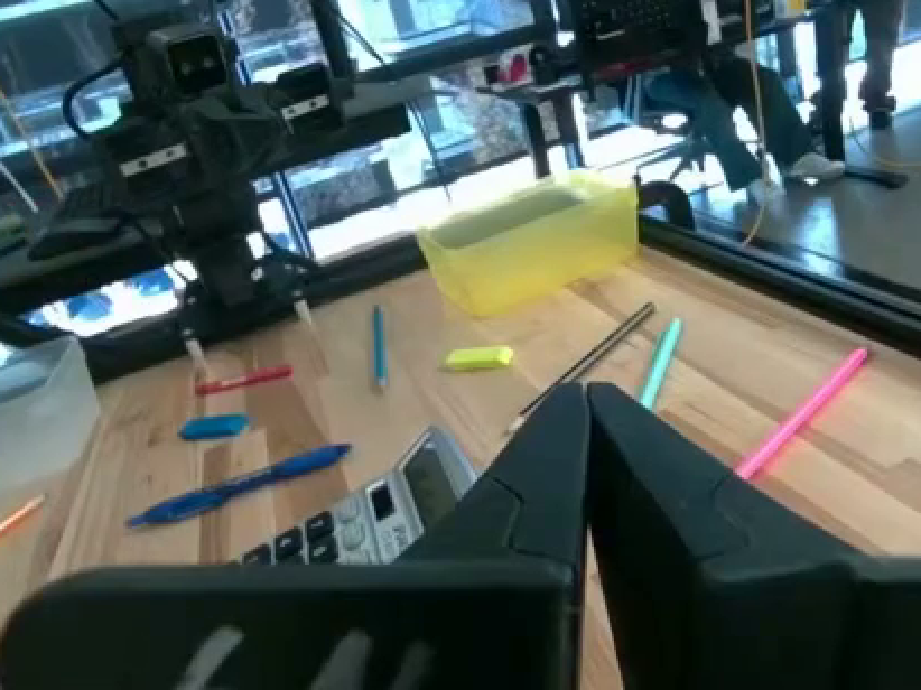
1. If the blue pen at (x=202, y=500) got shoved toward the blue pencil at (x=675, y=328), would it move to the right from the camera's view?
yes
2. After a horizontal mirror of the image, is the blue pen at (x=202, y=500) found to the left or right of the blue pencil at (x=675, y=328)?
right
